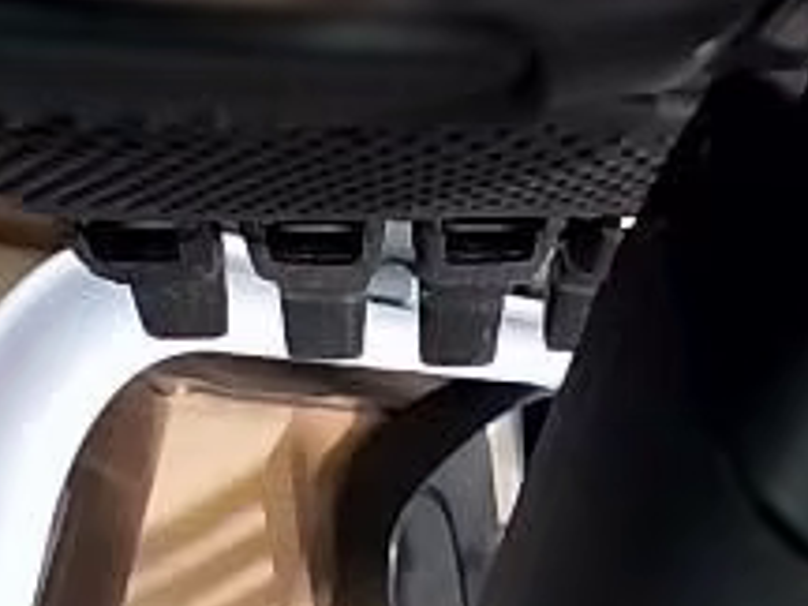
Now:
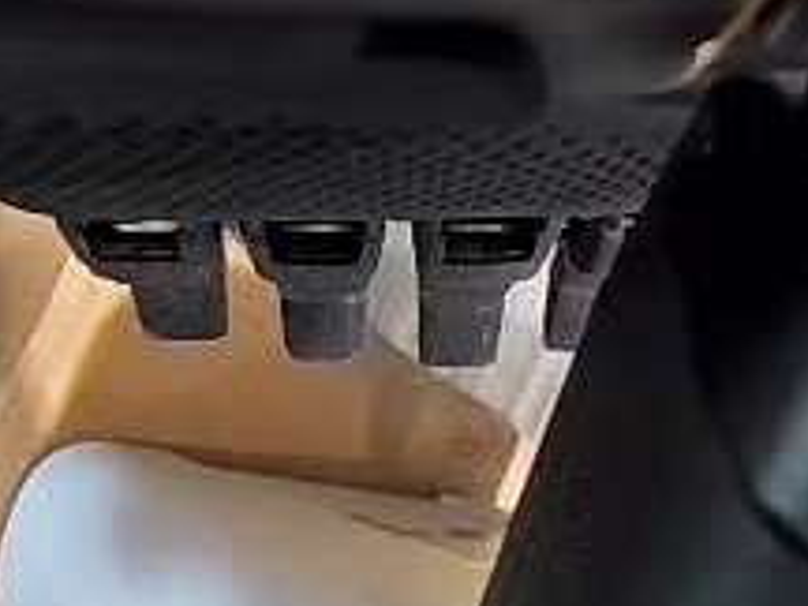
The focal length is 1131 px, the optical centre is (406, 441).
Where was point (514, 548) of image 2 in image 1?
on the gripper
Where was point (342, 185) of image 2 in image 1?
on the gripper
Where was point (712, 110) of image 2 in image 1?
on the gripper
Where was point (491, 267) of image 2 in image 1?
on the gripper
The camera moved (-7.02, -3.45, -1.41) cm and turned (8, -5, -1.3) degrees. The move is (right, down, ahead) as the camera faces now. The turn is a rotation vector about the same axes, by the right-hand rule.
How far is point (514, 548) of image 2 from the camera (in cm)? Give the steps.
Same point in image 1: it moves with the camera, so can't triangulate
Depth ≈ 7.9 cm
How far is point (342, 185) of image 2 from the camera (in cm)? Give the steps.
Same point in image 1: it moves with the camera, so can't triangulate
Depth ≈ 9.1 cm
